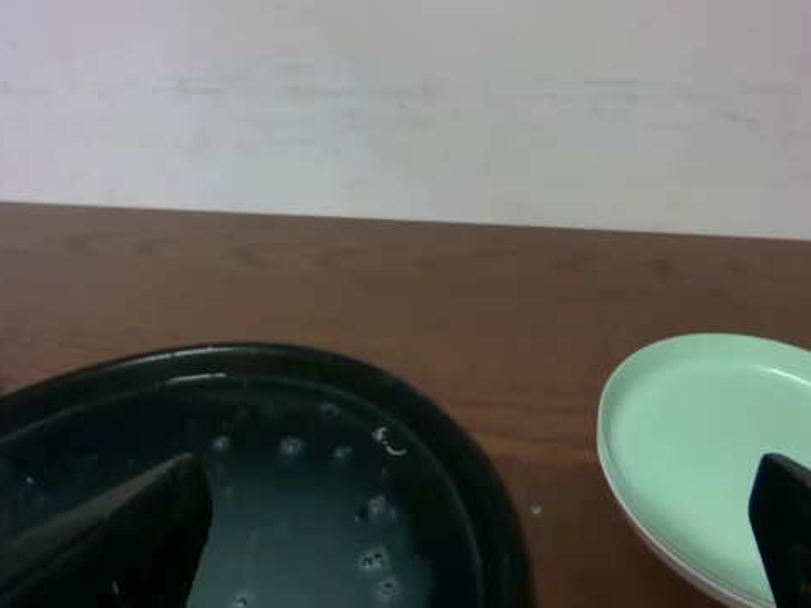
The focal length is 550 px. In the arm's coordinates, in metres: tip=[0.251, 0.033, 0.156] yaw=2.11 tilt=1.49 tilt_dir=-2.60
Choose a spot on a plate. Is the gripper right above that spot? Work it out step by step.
Plate: pixel (715, 399)
Going straight down, the gripper lands: below the picture
Gap right in the picture ~ 0.144 m
Gap up in the picture ~ 0.203 m
Picture right, in the arm's axes = (cos(yaw), sin(yaw)) = (cos(2.11), sin(2.11)) = (-0.513, 0.858)
Picture up, in the arm's axes = (-sin(yaw), cos(yaw)) = (-0.858, -0.513)
Move = gap right * picture right + gap up * picture up = 0.144 * (-0.513, 0.858) + 0.203 * (-0.858, -0.513) = (-0.248, 0.019) m
New position = tip + move = (0.251, 0.033) + (-0.248, 0.019) = (0.003, 0.052) m
Length of the move = sqrt((-0.248)**2 + 0.019**2) = 0.249 m
Lined up (within 0.02 m)? 0.249 >= 0.02, so no
